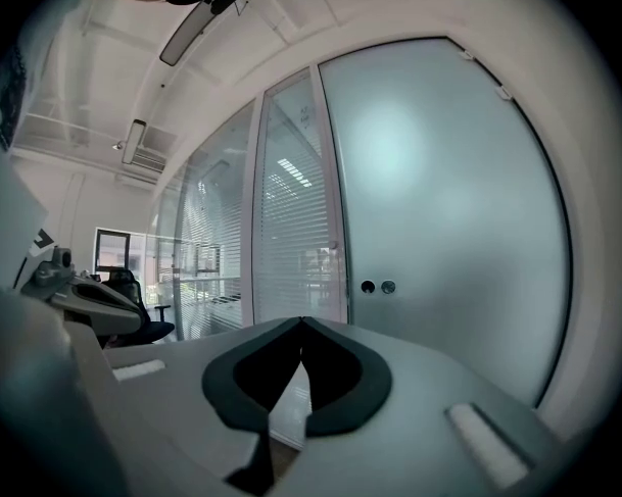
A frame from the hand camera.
Seen from the camera, point (x=313, y=192) lies at a depth of 55.1cm.
The distance from point (x=384, y=200) to point (x=312, y=253) is 30.1cm.
Of point (x=312, y=253) and point (x=197, y=256), the more distant from the viewpoint is point (x=197, y=256).
Seen from the camera, point (x=253, y=271) lies at a depth of 65.2cm.
Of point (x=219, y=292) and point (x=384, y=200), the one farther from the camera is point (x=219, y=292).
The camera depth at point (x=339, y=206) is 50.4cm.
